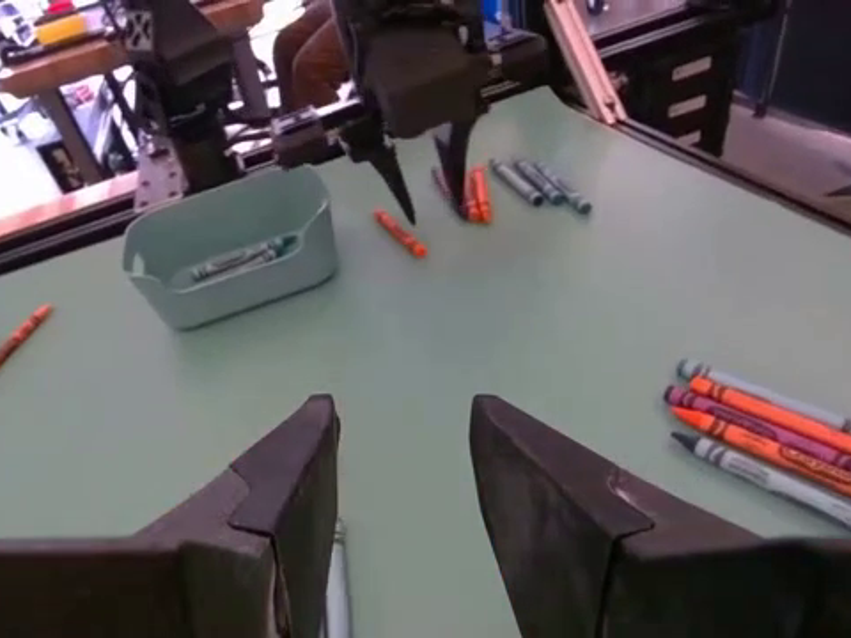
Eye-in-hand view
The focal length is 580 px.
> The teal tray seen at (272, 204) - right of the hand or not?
no
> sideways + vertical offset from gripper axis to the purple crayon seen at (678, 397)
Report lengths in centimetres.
right by 14.7 cm; down by 7.2 cm
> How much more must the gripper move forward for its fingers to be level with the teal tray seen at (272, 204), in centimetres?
38.0 cm
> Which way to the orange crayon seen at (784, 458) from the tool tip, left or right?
right
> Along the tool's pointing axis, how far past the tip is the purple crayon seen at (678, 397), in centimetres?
15.2 cm
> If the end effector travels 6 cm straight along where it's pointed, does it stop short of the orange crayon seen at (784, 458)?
yes
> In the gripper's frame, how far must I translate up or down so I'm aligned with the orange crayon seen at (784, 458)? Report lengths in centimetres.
down by 8.0 cm
